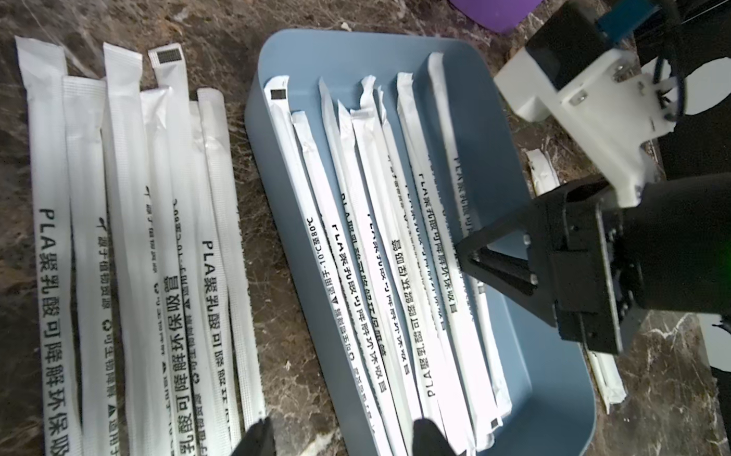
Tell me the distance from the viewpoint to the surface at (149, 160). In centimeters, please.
I'd estimate 14.3 centimeters.
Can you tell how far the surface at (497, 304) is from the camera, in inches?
Approximately 11.0 inches.
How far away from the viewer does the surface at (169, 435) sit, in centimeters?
Around 12.9 centimeters.
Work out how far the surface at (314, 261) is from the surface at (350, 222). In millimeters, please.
approx 52 millimeters
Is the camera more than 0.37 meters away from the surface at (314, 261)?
nope
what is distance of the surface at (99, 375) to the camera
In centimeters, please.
About 12.1 centimeters.
